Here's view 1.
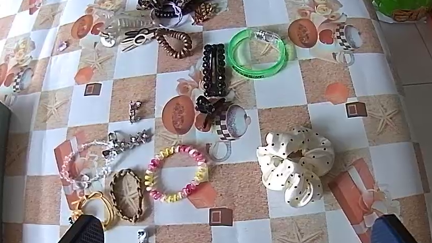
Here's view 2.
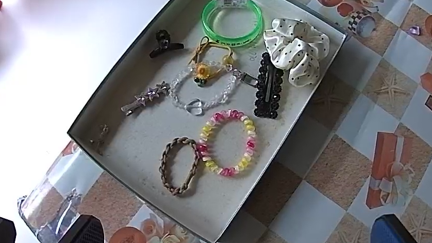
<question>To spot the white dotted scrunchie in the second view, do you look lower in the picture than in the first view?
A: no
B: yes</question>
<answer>A</answer>
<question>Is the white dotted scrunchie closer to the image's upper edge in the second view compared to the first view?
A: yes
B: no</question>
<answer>A</answer>
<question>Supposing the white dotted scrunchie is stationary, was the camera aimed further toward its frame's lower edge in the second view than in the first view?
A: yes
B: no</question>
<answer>A</answer>
